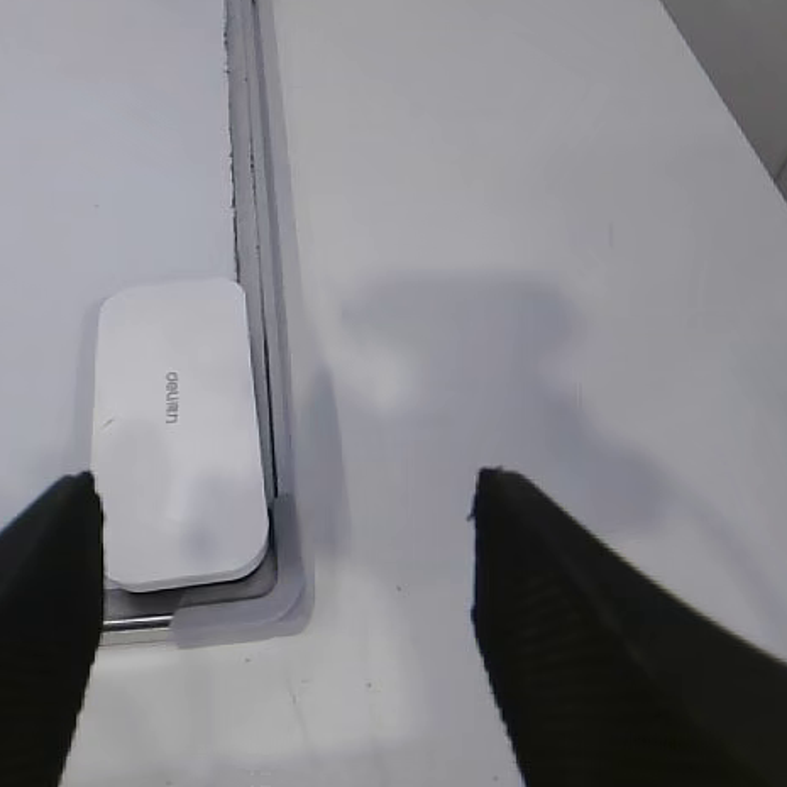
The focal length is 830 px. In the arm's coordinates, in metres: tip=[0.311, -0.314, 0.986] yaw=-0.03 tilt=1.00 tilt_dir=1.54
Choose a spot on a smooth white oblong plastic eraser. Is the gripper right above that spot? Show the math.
Smooth white oblong plastic eraser: at (178, 434)
Where the gripper would land: (274, 726)
Offset right in the picture ≈ -0.035 m
Offset up in the picture ≈ 0.095 m
Picture right, in the arm's axes = (cos(yaw), sin(yaw)) = (cos(-0.03), sin(-0.03)) = (1.000, -0.030)
Picture up, in the arm's axes = (-sin(yaw), cos(yaw)) = (0.030, 1.000)
Move = offset right × picture right + offset up × picture up = -0.035 × (1.000, -0.030) + 0.095 × (0.030, 1.000) = (-0.032, 0.096) m
New position = tip + move = (0.311, -0.314) + (-0.032, 0.096) = (0.279, -0.218) m
Distance to move = √((-0.032)² + 0.096²) = 0.101 m
Lined up (within 0.02 m)? 0.101 ≥ 0.02, so no
